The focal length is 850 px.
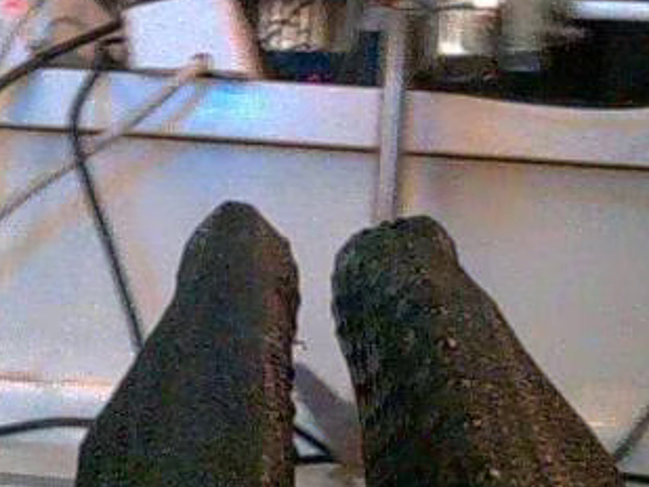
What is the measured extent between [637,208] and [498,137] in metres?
0.102

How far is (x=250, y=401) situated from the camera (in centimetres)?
6.7

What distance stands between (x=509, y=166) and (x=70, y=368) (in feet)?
0.977

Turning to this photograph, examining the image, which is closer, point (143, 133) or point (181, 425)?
point (181, 425)

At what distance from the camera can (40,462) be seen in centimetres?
48.1

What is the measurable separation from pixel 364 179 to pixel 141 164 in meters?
0.136

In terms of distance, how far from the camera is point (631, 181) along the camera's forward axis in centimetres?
52.3

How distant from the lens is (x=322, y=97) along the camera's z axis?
492mm

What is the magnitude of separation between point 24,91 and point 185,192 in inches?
4.46

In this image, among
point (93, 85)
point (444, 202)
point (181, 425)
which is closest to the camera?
point (181, 425)

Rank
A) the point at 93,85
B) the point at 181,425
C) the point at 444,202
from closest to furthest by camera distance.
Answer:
1. the point at 181,425
2. the point at 93,85
3. the point at 444,202

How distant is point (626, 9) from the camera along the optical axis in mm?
306

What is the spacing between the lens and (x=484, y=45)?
0.278 metres

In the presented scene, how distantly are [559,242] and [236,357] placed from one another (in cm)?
47.7

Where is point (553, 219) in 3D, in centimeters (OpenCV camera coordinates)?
(13.8, -1.5, 52.3)

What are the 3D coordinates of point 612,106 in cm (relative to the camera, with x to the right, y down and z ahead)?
(16.7, -8.1, 50.0)

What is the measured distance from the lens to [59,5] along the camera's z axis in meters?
0.489

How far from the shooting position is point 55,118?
0.491 meters

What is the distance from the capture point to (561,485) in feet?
0.213

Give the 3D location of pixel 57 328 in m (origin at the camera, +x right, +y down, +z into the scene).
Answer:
(-0.166, 0.052, 0.516)

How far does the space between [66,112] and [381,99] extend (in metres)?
0.187

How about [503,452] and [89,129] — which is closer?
[503,452]

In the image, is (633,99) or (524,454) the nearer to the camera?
(524,454)
